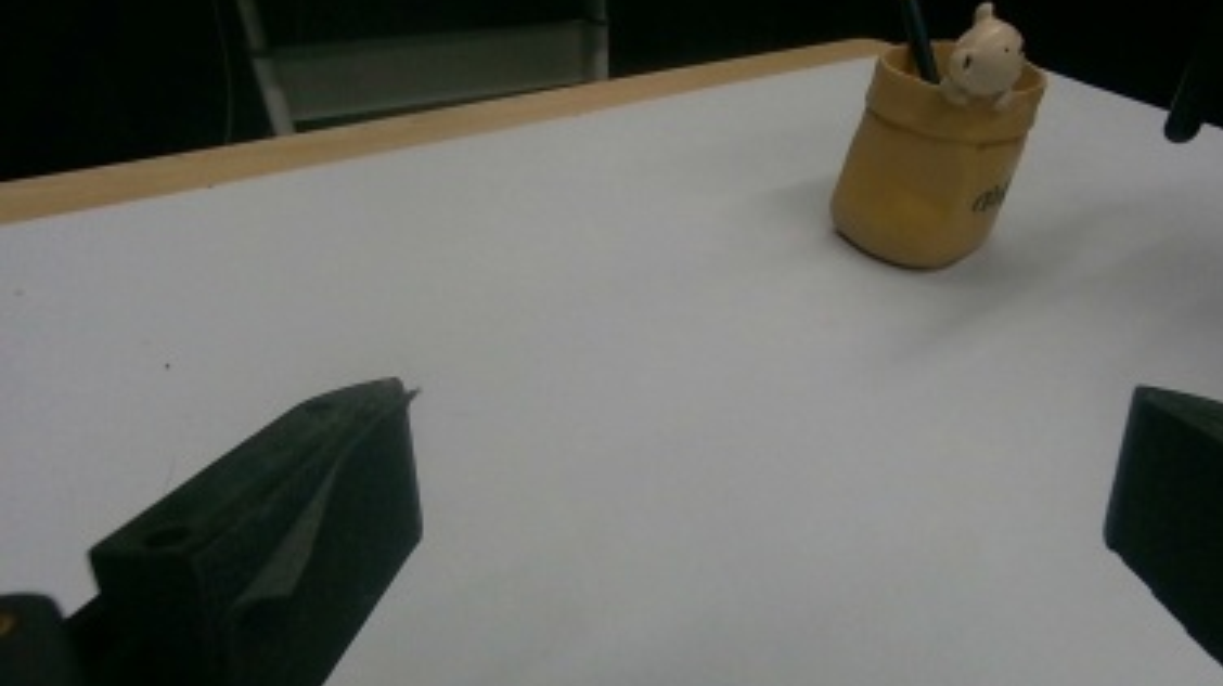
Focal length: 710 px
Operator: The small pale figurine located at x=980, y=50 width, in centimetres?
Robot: The breadth of the small pale figurine located at x=980, y=50 is about 2.7 centimetres.
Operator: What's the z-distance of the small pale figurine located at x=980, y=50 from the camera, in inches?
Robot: The small pale figurine located at x=980, y=50 is at a depth of 10.1 inches.
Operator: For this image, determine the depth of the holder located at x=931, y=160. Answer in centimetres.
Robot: The holder located at x=931, y=160 sits 29.0 centimetres from the camera.
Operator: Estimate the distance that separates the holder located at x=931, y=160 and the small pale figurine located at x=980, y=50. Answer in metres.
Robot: The direct distance between the holder located at x=931, y=160 and the small pale figurine located at x=980, y=50 works out to 0.046 metres.
